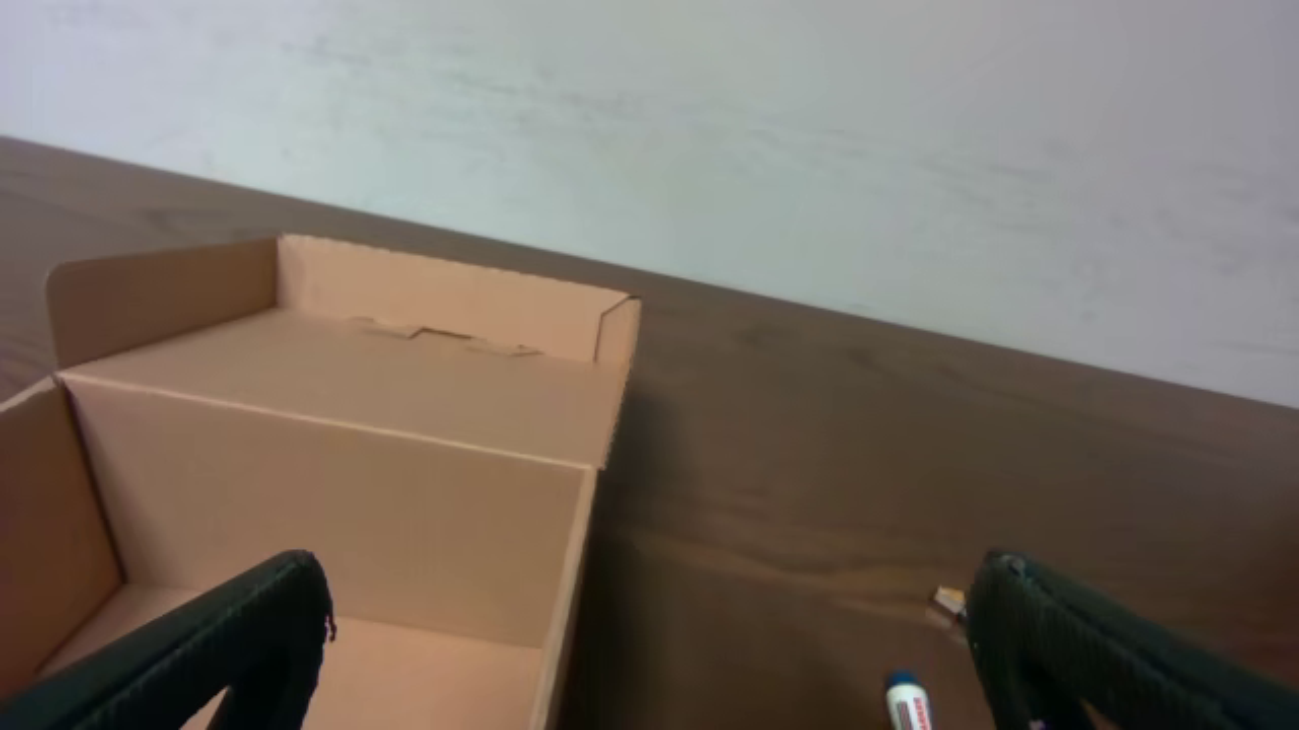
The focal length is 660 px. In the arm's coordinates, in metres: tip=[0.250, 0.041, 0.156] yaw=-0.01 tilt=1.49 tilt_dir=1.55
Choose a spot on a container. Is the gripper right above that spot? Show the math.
Container: pixel (348, 467)
Where the gripper would land: below the picture
Gap right in the picture ≈ -0.097 m
Gap up in the picture ≈ 0.119 m
Picture right, in the arm's axes = (cos(yaw), sin(yaw)) = (cos(-0.01), sin(-0.01)) = (1.000, -0.010)
Picture up, in the arm's axes = (-sin(yaw), cos(yaw)) = (0.010, 1.000)
Move = gap right * picture right + gap up * picture up = -0.097 * (1.000, -0.010) + 0.119 * (0.010, 1.000) = (-0.096, 0.120) m
New position = tip + move = (0.250, 0.041) + (-0.096, 0.120) = (0.154, 0.161) m
Distance to move = sqrt((-0.096)^2 + 0.120^2) = 0.154 m
Lined up (within 0.02 m)? 0.154 >= 0.02, so no
